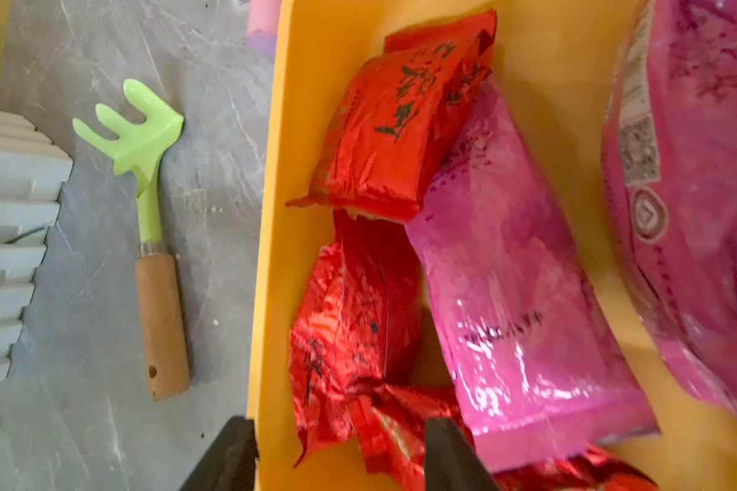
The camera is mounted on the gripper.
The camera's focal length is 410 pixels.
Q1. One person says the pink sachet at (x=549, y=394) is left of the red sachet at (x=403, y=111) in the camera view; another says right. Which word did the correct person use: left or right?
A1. right

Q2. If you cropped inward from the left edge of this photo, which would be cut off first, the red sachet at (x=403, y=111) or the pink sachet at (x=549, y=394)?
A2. the red sachet

